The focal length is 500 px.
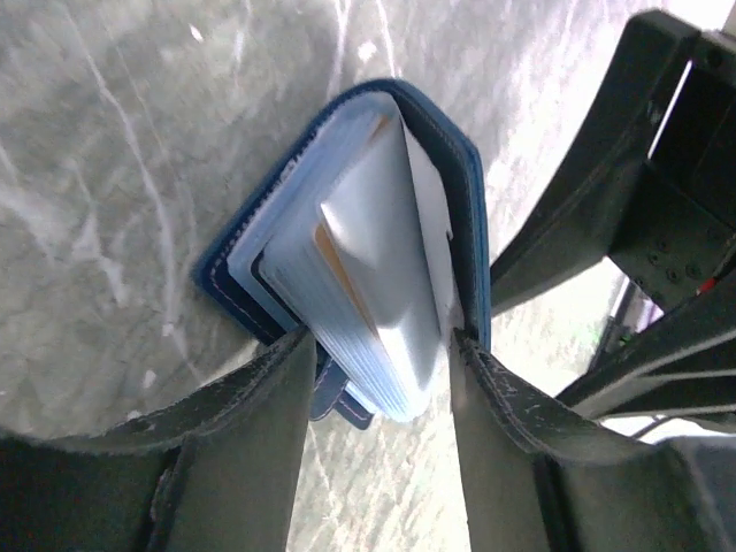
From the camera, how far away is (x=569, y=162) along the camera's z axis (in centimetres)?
17.2

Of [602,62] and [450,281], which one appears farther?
[602,62]

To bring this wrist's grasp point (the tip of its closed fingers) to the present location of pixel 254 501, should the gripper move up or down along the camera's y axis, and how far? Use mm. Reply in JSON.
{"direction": "down", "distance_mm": 22}

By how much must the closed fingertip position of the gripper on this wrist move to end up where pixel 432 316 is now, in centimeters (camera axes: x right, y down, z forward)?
(1.7, -0.5, 1.2)

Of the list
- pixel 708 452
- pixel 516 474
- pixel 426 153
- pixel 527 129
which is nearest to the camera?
pixel 708 452

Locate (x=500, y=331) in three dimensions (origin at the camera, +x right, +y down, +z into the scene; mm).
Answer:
(80, 34, 294)

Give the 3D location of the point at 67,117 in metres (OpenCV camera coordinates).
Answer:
(-0.063, -0.033, 0.107)

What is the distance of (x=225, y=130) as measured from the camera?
0.14 meters

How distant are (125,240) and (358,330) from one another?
0.213ft

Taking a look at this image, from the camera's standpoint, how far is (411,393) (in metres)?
0.16

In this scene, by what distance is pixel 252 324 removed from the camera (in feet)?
0.48

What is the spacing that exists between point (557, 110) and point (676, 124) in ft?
0.45

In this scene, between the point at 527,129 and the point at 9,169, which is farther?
the point at 527,129

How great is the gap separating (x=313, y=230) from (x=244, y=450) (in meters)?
0.06

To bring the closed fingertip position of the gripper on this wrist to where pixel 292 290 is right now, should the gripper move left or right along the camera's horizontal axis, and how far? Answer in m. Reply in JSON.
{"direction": "left", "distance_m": 0.025}

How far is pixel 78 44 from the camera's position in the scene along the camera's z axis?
0.350 ft

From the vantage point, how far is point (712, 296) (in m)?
0.13

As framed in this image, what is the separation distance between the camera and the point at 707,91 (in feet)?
0.51

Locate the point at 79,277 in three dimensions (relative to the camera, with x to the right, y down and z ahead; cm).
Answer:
(-6.4, 0.0, 11.5)

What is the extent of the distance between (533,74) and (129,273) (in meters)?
0.23

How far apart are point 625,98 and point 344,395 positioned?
140 mm

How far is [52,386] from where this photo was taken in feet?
0.38

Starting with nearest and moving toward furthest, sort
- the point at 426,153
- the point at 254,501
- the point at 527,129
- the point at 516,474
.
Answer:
the point at 516,474, the point at 254,501, the point at 426,153, the point at 527,129

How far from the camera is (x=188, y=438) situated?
6.8cm

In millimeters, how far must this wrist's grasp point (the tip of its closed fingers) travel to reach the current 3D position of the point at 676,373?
94

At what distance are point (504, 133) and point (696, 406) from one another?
0.15 metres

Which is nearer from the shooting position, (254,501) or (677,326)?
(254,501)
